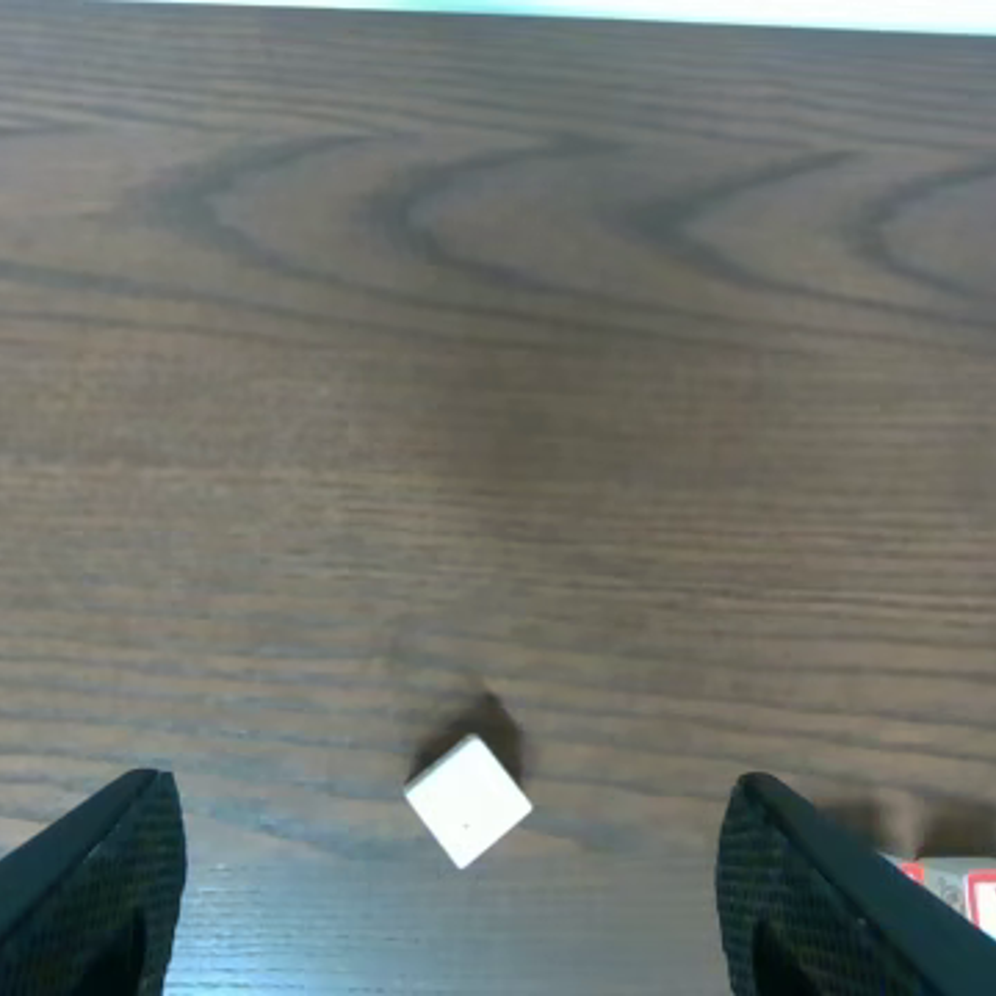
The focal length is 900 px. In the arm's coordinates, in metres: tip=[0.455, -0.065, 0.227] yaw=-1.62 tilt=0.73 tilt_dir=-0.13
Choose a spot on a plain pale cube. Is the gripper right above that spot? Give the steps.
Plain pale cube: pixel (471, 803)
Spot straight below the gripper: (389, 765)
Offset right in the picture ≈ 0.027 m
Offset up in the picture ≈ -0.011 m
Picture right, in the arm's axes = (cos(yaw), sin(yaw)) = (cos(-1.62), sin(-1.62)) = (-0.049, -0.999)
Picture up, in the arm's axes = (-sin(yaw), cos(yaw)) = (0.999, -0.049)
Move = offset right × picture right + offset up × picture up = 0.027 × (-0.049, -0.999) + (-0.011) × (0.999, -0.049) = (-0.012, -0.026) m
Goal = tip + move = (0.455, -0.065) + (-0.012, -0.026) = (0.443, -0.091) m
Distance to move = √((-0.012)² + (-0.026)²) = 0.029 m
Lined up (within 0.02 m)? 0.029 ≥ 0.02, so no
